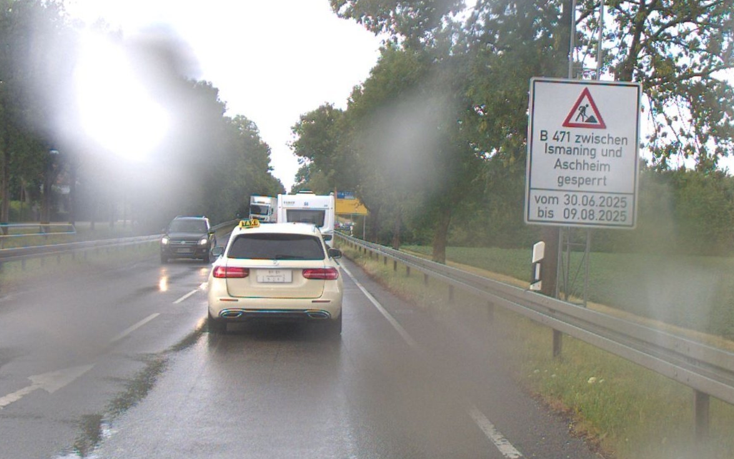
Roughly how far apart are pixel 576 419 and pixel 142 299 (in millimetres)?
13009

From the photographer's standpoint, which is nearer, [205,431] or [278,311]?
[205,431]

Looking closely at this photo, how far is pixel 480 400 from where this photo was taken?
8.70 metres

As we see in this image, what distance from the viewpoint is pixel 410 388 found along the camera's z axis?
9.54 m

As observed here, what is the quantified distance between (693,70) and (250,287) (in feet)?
47.1

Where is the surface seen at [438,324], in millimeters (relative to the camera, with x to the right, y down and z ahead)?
(1094, 1373, 15418)

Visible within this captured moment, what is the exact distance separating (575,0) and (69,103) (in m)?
41.2

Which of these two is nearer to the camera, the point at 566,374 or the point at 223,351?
the point at 566,374

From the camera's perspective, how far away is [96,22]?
62668mm

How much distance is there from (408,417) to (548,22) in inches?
666

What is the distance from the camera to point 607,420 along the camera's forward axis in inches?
298

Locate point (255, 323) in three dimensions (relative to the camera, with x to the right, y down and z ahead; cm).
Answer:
(-142, 114, 1282)

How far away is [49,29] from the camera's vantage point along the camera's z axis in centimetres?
4880

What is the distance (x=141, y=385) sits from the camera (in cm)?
919

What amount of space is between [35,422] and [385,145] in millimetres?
32911

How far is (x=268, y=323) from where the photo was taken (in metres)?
12.9

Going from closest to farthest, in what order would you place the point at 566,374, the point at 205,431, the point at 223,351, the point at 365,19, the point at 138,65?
the point at 205,431, the point at 566,374, the point at 223,351, the point at 365,19, the point at 138,65

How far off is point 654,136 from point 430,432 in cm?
1545

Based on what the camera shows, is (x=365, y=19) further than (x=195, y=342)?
Yes

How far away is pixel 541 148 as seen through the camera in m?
18.0

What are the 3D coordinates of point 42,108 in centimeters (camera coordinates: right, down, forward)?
(-1566, -557, 4836)

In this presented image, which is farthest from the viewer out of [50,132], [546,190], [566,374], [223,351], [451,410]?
[50,132]

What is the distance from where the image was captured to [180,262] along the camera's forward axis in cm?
3738
